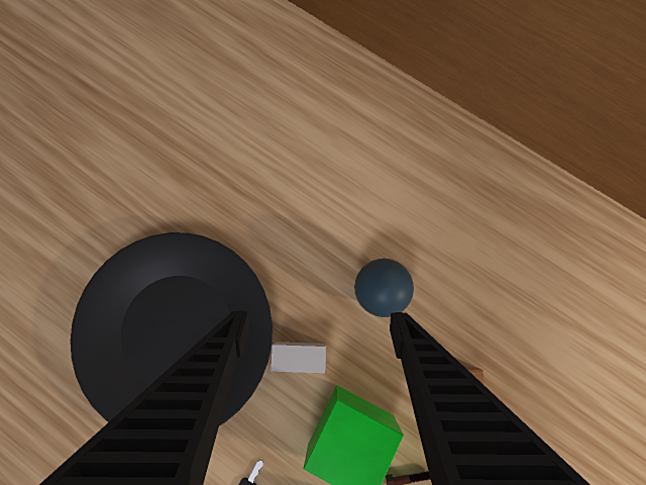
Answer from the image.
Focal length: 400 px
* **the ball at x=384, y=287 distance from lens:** 37cm.
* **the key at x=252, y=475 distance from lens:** 40cm.
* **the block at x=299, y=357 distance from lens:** 38cm.
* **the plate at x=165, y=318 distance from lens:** 42cm.
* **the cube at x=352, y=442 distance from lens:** 34cm.
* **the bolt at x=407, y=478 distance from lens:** 38cm.
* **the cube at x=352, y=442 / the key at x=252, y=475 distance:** 13cm.
